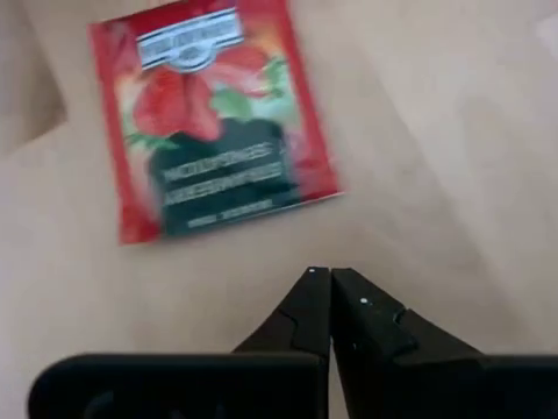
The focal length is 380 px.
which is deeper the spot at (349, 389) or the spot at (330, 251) the spot at (330, 251)
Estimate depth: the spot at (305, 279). around 9.4 centimeters
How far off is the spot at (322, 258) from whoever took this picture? around 11.0 centimeters
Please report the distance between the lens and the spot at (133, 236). around 11.4 centimeters
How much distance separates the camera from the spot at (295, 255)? around 11.1 centimeters
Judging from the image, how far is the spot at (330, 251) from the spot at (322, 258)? around 0.3 centimeters
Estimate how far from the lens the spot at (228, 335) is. around 10.9 centimeters
